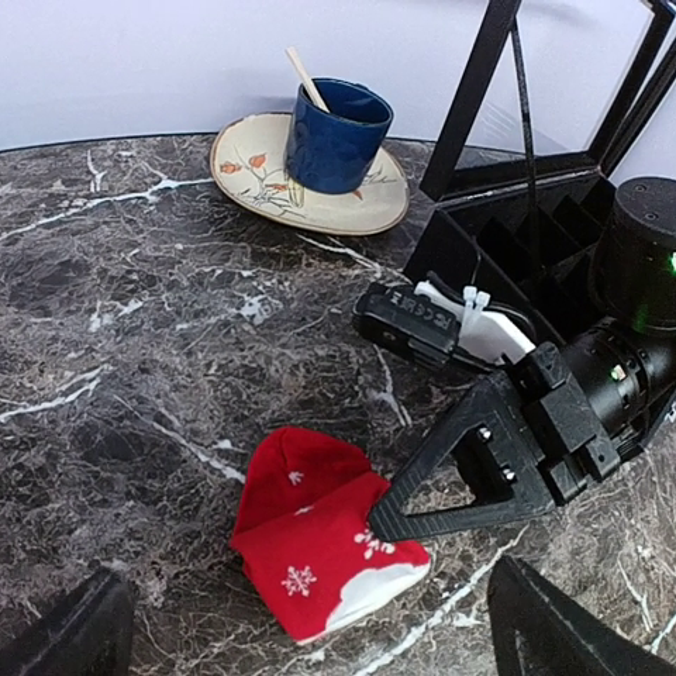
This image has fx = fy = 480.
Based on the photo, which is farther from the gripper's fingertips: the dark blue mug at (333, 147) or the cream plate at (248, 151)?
the cream plate
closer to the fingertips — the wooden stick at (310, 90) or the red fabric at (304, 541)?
the red fabric
